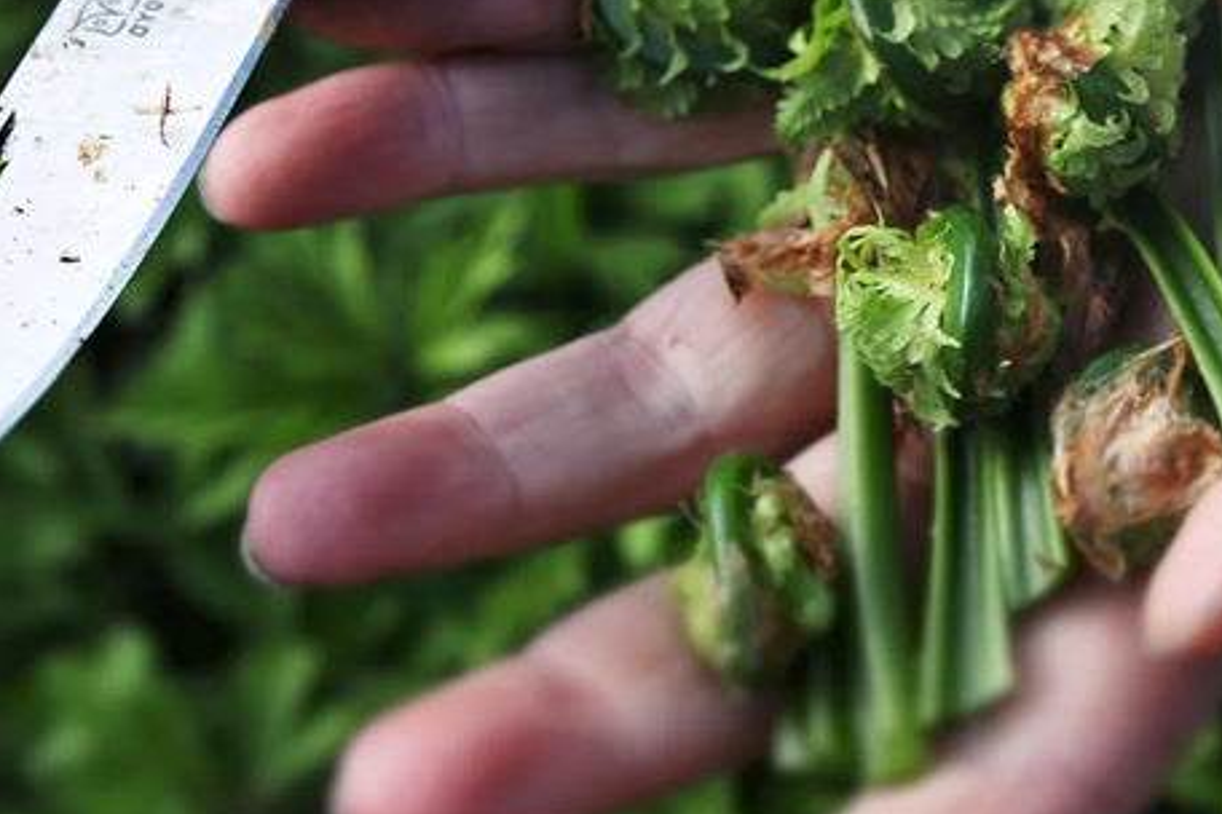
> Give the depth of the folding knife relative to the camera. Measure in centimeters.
38.4 cm
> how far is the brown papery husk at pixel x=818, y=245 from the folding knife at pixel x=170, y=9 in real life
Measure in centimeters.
6.9 cm
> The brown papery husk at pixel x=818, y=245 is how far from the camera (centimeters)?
38.2 cm
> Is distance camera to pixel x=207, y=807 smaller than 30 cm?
no
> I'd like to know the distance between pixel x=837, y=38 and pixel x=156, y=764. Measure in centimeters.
12.2 cm
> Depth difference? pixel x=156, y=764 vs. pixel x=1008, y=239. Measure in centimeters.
6.0 cm
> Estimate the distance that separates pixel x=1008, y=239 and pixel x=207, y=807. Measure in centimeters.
12.7 cm
